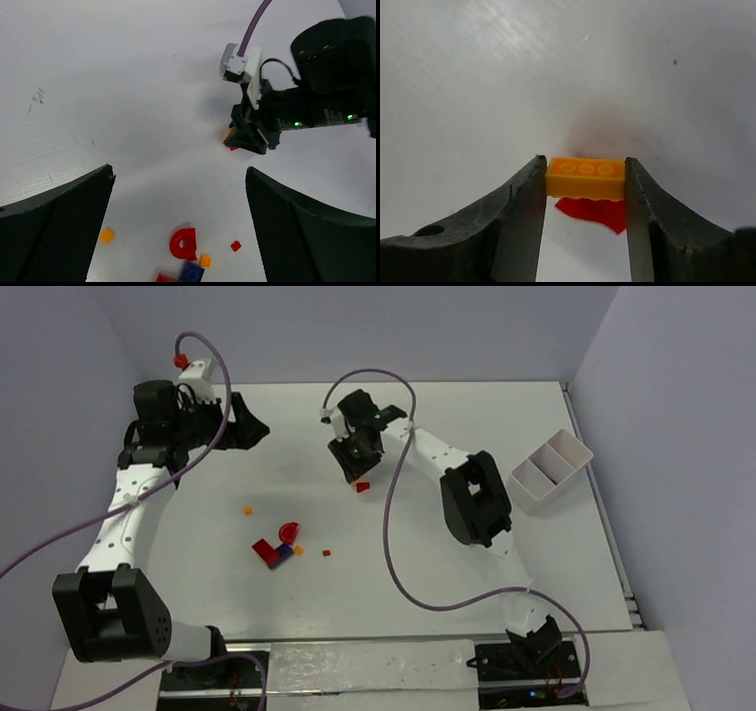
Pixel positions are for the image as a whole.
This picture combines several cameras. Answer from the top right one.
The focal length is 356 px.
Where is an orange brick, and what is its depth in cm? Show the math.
Pixel: (586, 178)
Edges: (584, 197), (586, 158)
Apparent span = √((586 - 584)² + (197 - 158)²) = 39 px
Actual span ≈ 1.6 cm
Distance = focal length · actual span / apparent span = 356 · 1.6 / 39 = 14.6 cm
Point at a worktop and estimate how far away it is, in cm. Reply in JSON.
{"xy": [483, 42], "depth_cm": 14.7}
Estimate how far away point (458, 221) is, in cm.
8.2
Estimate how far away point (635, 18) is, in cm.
13.7
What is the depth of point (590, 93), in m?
0.151
